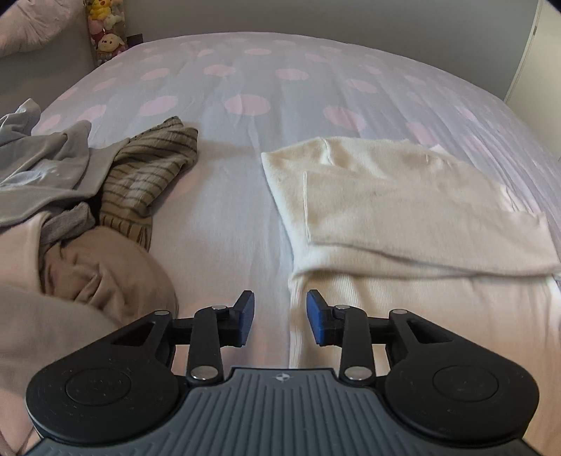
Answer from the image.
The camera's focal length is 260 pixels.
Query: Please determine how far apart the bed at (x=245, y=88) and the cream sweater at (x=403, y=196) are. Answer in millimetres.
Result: 326 mm
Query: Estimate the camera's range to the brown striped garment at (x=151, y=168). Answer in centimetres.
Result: 24 cm
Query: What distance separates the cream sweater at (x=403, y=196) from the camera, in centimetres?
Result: 27 cm
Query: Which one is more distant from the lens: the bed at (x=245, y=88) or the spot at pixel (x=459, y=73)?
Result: the spot at pixel (x=459, y=73)
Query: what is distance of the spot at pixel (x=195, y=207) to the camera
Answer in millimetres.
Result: 245 mm
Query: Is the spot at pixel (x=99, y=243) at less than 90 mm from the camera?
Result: no
